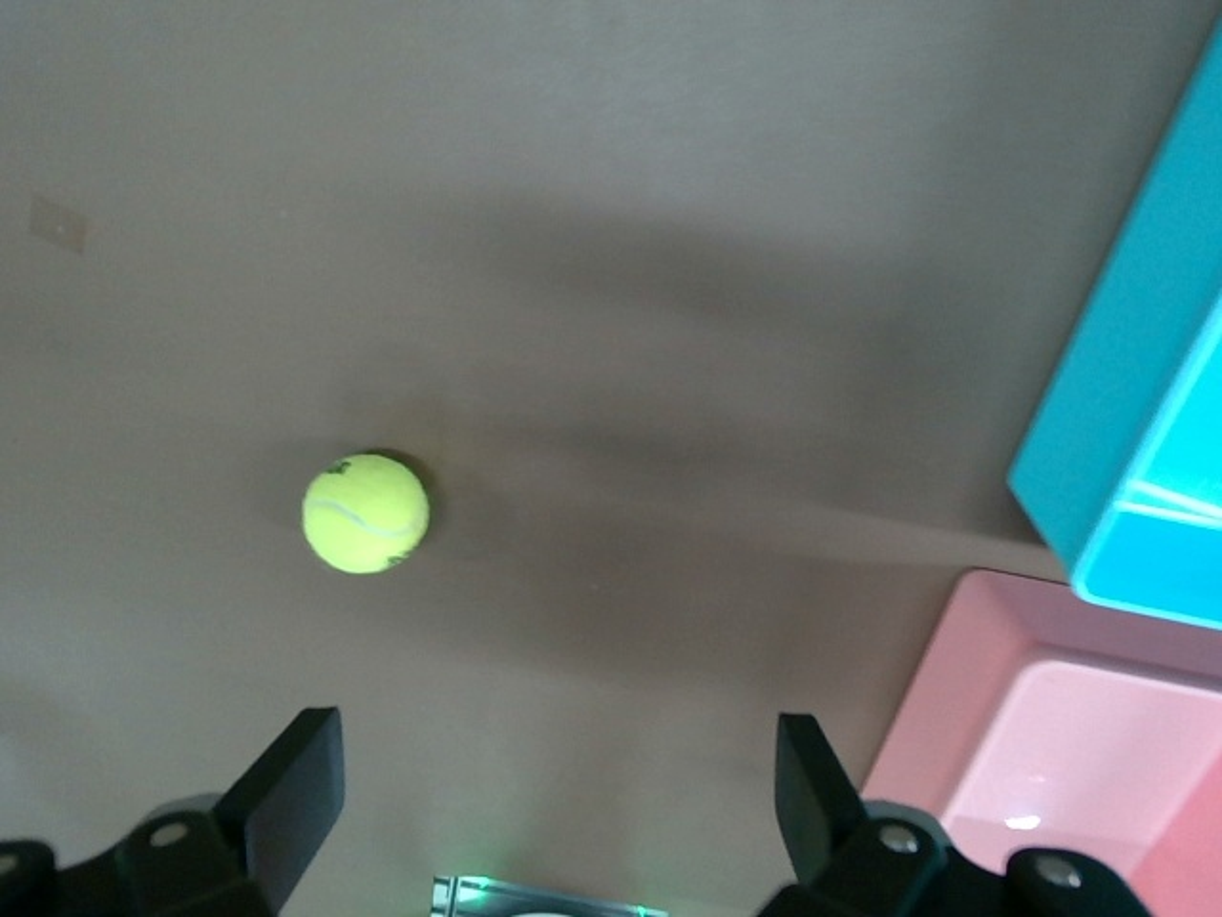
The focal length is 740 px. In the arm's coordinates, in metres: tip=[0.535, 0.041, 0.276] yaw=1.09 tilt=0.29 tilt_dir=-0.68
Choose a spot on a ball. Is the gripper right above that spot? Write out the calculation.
Ball: pixel (363, 511)
Going straight down, the gripper lands at: (619, 379)
Error right in the image ≈ -0.137 m
Error up in the image ≈ -0.060 m
Image right, in the arm's axes = (cos(yaw), sin(yaw)) = (cos(1.09), sin(1.09)) = (0.462, 0.887)
Image up, in the arm's axes = (-sin(yaw), cos(yaw)) = (-0.887, 0.462)
Move = error right · image right + error up · image up = -0.137 · (0.462, 0.887) + (-0.060) · (-0.887, 0.462) = (-0.010, -0.149) m
Target = tip + move = (0.535, 0.041) + (-0.010, -0.149) = (0.525, -0.108) m
Length of the move = √((-0.010)² + (-0.149)²) = 0.149 m
Lined up (within 0.02 m)? 0.149 ≥ 0.02, so no
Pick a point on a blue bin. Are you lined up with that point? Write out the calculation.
Blue bin: pixel (1127, 384)
Going straight down, the gripper lands at: (619, 379)
Error right in the image ≈ 0.235 m
Error up in the image ≈ 0.020 m
Image right, in the arm's axes = (cos(yaw), sin(yaw)) = (cos(1.09), sin(1.09)) = (0.462, 0.887)
Image up, in the arm's axes = (-sin(yaw), cos(yaw)) = (-0.887, 0.462)
Move = error right · image right + error up · image up = 0.235 · (0.462, 0.887) + 0.020 · (-0.887, 0.462) = (0.091, 0.218) m
Target = tip + move = (0.535, 0.041) + (0.091, 0.218) = (0.626, 0.259) m
Length of the move = √(0.091² + 0.218²) = 0.236 m
Lined up (within 0.02 m)? 0.236 ≥ 0.02, so no
